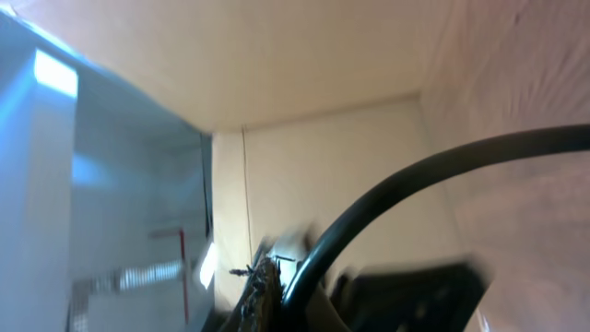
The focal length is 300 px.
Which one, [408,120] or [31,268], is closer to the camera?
[408,120]

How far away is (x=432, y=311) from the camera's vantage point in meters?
0.182

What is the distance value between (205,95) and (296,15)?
13.76 inches

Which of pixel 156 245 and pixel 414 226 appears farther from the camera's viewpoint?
pixel 156 245

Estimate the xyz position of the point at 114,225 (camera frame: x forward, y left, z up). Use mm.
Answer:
(2832, 1692, -582)

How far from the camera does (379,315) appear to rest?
0.182m

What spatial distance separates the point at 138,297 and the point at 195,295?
51.5 centimetres

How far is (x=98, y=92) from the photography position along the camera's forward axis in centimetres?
273.0

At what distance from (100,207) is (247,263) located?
2.351 meters

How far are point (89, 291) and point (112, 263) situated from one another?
82.1 centimetres

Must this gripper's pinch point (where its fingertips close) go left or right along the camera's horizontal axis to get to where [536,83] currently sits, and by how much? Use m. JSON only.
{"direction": "right", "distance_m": 0.331}

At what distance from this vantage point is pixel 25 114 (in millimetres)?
1979

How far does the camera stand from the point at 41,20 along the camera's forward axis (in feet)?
1.683

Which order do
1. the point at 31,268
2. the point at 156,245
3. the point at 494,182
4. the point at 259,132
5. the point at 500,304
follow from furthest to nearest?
the point at 156,245, the point at 31,268, the point at 259,132, the point at 500,304, the point at 494,182

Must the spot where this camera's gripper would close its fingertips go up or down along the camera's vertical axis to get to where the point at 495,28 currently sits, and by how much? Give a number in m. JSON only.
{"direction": "up", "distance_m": 0.251}

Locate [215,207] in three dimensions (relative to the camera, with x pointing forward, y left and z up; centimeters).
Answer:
(110.9, 28.6, -15.8)

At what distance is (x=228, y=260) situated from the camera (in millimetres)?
1043

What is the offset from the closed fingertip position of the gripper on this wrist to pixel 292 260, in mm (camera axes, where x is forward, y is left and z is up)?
(89, 0, -24)

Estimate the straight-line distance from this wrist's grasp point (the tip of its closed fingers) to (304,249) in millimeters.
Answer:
95

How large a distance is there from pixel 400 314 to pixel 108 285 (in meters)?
2.483

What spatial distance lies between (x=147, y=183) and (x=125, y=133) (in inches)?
23.38

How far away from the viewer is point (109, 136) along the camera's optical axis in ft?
9.876

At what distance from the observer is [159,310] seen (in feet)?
9.685

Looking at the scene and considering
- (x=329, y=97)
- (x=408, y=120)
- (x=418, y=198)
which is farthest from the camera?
(x=408, y=120)

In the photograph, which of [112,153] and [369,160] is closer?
[369,160]

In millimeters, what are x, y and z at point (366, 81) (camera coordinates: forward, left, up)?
(816, -202, 226)

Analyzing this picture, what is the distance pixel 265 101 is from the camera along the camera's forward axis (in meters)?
0.864
